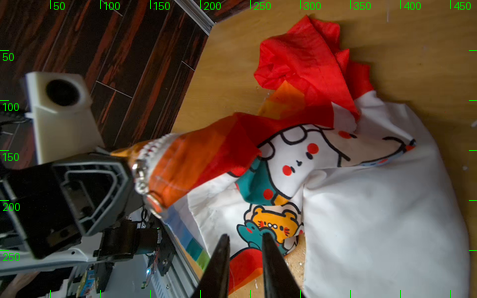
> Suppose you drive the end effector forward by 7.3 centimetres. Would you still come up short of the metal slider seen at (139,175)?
No
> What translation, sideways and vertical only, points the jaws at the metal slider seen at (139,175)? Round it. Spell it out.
Left seven centimetres; up two centimetres
